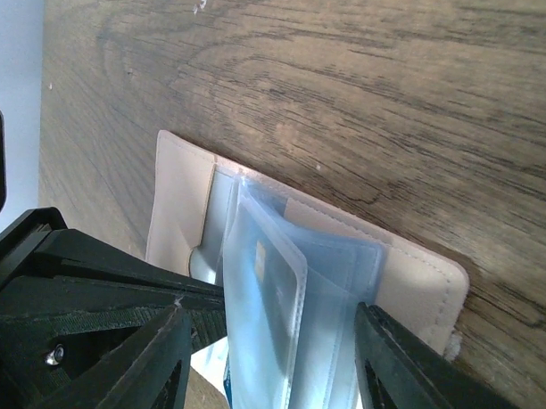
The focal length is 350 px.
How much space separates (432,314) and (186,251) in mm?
118

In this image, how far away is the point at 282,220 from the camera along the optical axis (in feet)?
0.368

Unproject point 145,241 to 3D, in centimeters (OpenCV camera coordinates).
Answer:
(-7.9, 2.3, 21.6)

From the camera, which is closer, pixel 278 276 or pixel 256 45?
pixel 278 276

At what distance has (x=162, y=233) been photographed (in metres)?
0.192

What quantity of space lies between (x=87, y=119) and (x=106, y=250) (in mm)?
195

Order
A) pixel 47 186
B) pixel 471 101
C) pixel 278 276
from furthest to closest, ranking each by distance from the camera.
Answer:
pixel 47 186 → pixel 278 276 → pixel 471 101

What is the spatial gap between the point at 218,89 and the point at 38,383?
0.130 meters

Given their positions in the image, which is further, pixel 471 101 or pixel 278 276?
pixel 278 276

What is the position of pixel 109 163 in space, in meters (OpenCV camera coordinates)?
(-0.122, -0.031, 0.257)

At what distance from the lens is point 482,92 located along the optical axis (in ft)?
0.250

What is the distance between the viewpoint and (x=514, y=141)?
73mm

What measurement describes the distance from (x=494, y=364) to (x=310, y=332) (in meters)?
0.046

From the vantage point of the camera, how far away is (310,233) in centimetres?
10.9

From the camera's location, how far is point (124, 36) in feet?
0.724

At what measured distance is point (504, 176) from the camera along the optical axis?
0.075 m

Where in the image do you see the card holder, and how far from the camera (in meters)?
(184, 177), 0.170 meters

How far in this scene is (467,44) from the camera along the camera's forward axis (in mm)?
78
